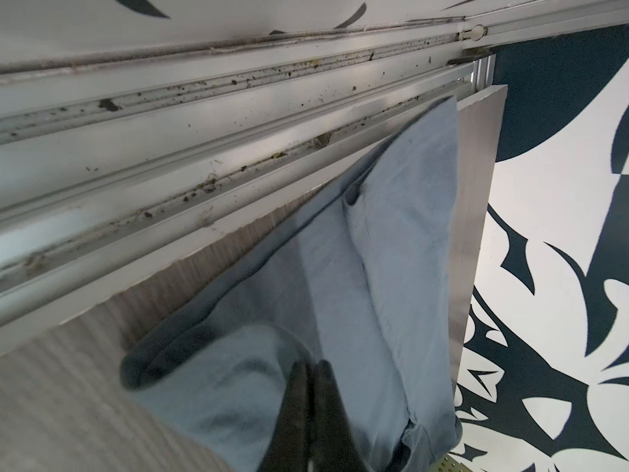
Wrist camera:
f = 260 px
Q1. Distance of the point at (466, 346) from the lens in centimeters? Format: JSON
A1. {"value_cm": 59.9}

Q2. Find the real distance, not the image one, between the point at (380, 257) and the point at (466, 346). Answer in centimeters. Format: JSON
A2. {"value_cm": 54.0}

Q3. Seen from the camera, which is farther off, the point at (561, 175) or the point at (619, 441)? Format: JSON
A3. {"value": "point at (619, 441)"}

